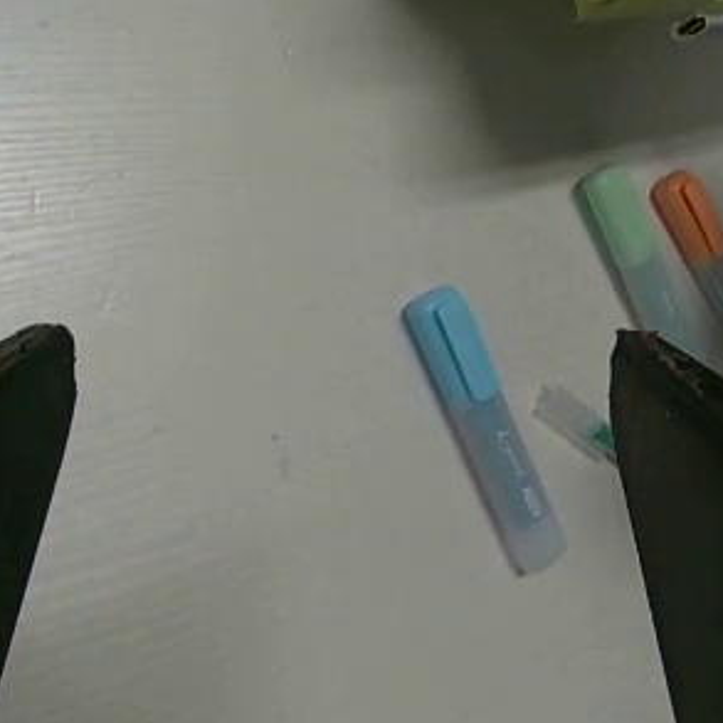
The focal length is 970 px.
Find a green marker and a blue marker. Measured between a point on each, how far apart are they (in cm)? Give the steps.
Green marker: at (637, 257), depth ≈ 43.7 cm
Blue marker: at (482, 425), depth ≈ 37.2 cm
Difference in the image plane ≈ 10.0 cm
Depth difference = 43.7 − 37.2 = 6.5 cm
Distance = √(difference in the image plane² + depth difference²) = √(10.0² + 6.5²) = 11.9 cm
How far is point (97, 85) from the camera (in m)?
0.321
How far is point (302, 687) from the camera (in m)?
0.324
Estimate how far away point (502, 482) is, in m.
0.374
